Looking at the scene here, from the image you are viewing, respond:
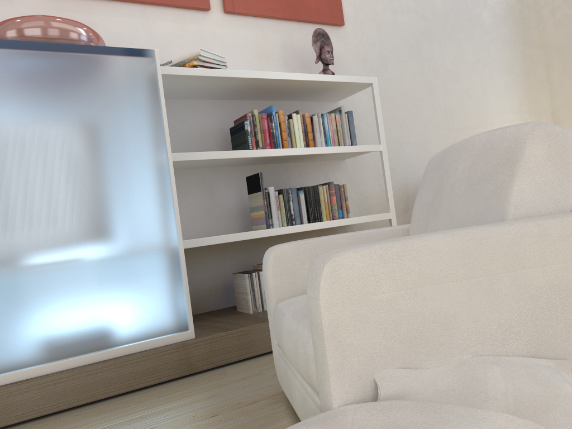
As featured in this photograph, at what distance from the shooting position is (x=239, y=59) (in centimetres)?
337

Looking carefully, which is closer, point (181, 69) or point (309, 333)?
point (309, 333)

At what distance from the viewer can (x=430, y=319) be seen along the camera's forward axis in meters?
1.12

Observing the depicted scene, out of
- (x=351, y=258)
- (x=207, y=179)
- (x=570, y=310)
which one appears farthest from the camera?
(x=207, y=179)

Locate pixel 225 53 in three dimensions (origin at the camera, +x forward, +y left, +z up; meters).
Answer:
(3.32, 0.41, 1.08)

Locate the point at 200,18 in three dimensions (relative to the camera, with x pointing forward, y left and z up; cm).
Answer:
(325, 56, 129)

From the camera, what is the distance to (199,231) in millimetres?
3126

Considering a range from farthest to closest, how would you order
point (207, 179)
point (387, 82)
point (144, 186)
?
1. point (387, 82)
2. point (207, 179)
3. point (144, 186)

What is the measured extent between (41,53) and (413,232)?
1.72m

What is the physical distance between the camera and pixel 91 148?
2.19m

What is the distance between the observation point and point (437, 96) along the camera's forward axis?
434 centimetres

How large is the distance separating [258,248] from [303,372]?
2021 millimetres

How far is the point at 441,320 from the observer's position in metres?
1.13

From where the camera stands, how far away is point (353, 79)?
3276mm

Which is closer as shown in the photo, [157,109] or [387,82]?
[157,109]

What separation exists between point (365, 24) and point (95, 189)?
2720 mm

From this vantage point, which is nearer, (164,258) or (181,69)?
(164,258)

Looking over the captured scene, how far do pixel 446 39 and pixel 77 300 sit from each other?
12.6 feet

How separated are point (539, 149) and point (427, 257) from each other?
0.51 m

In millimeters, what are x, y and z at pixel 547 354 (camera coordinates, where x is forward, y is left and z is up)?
(1173, -620, -333)

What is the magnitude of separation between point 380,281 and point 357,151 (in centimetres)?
222

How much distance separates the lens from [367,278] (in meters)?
1.10

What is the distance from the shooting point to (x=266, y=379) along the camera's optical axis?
2111mm
